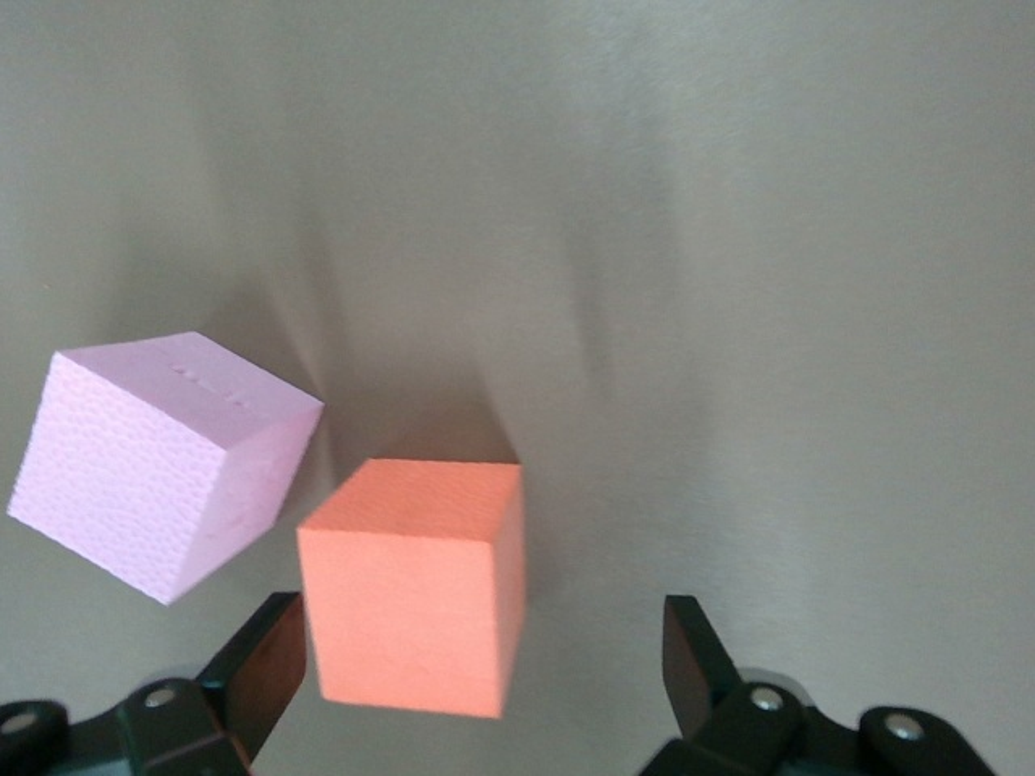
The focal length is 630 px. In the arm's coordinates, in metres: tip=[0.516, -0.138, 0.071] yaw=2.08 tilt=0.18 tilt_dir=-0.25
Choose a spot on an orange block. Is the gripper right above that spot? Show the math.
Orange block: at (411, 553)
Going straight down, the gripper lands at: (496, 591)
Gap right in the picture: about -0.025 m
Gap up in the picture: about 0.011 m
Picture right, in the arm's axes = (cos(yaw), sin(yaw)) = (cos(2.08), sin(2.08)) = (-0.487, 0.873)
Picture up, in the arm's axes = (-sin(yaw), cos(yaw)) = (-0.873, -0.487)
Move = gap right * picture right + gap up * picture up = -0.025 * (-0.487, 0.873) + 0.011 * (-0.873, -0.487) = (0.003, -0.027) m
Goal = tip + move = (0.516, -0.138) + (0.003, -0.027) = (0.519, -0.165) m
Distance to move = sqrt(0.003^2 + (-0.027)^2) = 0.027 m
Lined up (within 0.02 m)? 0.027 >= 0.02, so no
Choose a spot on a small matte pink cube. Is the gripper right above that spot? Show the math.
Small matte pink cube: at (164, 456)
Going straight down, the gripper lands at: (496, 591)
Gap right in the picture: about -0.099 m
Gap up in the picture: about 0.040 m
Picture right, in the arm's axes = (cos(yaw), sin(yaw)) = (cos(2.08), sin(2.08)) = (-0.487, 0.873)
Picture up, in the arm's axes = (-sin(yaw), cos(yaw)) = (-0.873, -0.487)
Move = gap right * picture right + gap up * picture up = -0.099 * (-0.487, 0.873) + 0.040 * (-0.873, -0.487) = (0.013, -0.106) m
Goal = tip + move = (0.516, -0.138) + (0.013, -0.106) = (0.529, -0.244) m
Distance to move = sqrt(0.013^2 + (-0.106)^2) = 0.107 m
Lined up (within 0.02 m)? 0.107 >= 0.02, so no
